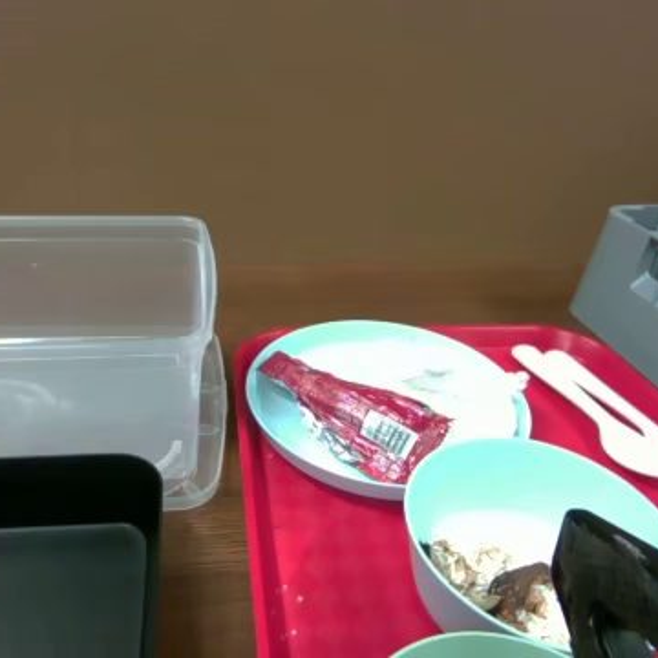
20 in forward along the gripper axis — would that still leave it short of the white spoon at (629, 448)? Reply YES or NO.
NO

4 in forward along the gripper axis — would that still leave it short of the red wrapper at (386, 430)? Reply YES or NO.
YES

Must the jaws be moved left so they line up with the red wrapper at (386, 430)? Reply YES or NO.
NO

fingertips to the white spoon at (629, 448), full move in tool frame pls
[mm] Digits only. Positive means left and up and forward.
[-225, -158, 229]

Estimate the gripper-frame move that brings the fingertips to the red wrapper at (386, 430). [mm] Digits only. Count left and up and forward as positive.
[-68, -135, 217]

